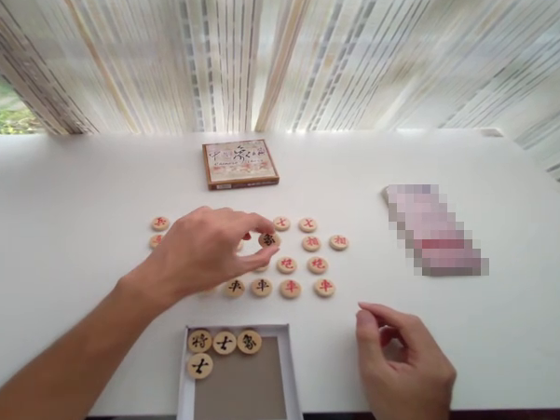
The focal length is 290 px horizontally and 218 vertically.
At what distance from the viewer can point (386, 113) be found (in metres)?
0.565

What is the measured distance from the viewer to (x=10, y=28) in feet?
0.822

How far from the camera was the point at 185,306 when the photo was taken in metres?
0.371

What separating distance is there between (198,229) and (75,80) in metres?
0.407

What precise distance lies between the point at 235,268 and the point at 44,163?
465 millimetres

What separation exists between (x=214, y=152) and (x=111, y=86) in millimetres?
216

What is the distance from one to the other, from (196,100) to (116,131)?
0.625 ft

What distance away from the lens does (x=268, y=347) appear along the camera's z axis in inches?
14.20

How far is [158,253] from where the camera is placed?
0.269 m

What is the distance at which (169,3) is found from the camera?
10.83 inches

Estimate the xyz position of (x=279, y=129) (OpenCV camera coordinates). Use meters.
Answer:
(-0.003, -0.213, 0.559)

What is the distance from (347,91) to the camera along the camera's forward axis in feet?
1.541

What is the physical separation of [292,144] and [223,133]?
14.6 cm

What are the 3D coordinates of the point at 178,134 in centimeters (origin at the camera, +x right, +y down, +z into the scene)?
(-20.5, -20.1, 53.6)

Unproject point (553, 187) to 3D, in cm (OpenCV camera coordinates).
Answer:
(45.0, -6.2, 57.5)

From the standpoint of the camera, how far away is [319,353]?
0.367 m

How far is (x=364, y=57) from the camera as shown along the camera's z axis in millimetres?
395

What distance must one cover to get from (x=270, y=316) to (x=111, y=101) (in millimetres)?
494

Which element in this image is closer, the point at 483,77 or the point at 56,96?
the point at 56,96
